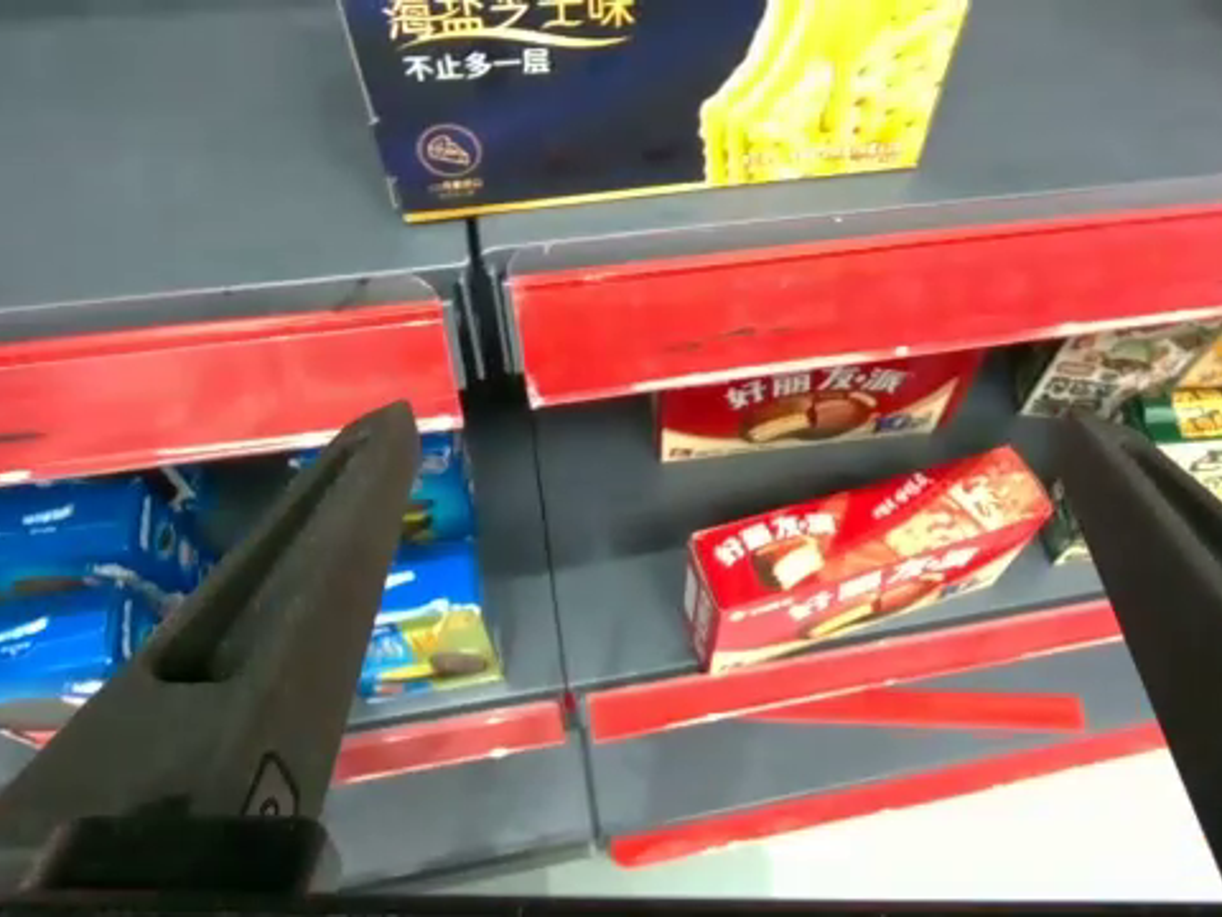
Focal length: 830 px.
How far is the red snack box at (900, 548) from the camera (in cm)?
54.6
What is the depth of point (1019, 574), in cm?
61.3
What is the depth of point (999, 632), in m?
0.611
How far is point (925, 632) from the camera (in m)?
0.598
